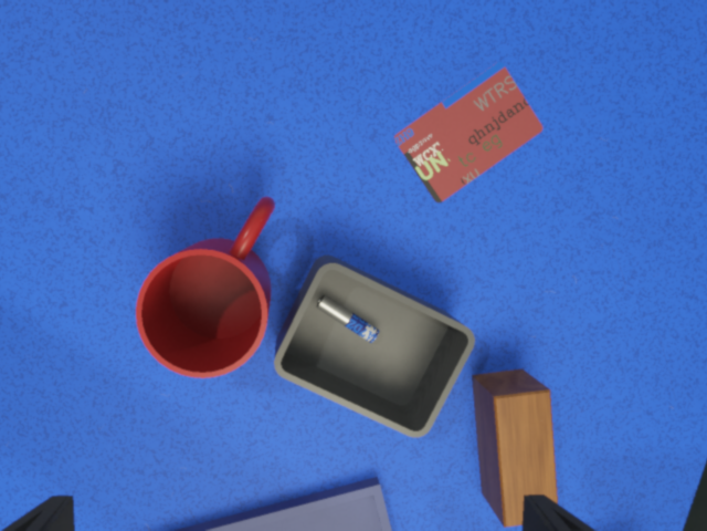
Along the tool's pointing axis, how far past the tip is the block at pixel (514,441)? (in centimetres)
24.3cm from the fingertips.
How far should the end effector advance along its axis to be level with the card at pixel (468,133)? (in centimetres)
Approximately 29.2cm.
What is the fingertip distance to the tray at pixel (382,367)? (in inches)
Around 11.7in, I'd say.
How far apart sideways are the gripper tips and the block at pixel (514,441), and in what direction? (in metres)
0.131m right or so.
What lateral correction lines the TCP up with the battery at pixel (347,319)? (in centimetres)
Close to 3.0cm right.
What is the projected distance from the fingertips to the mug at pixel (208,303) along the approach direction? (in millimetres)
That'd be 283mm.
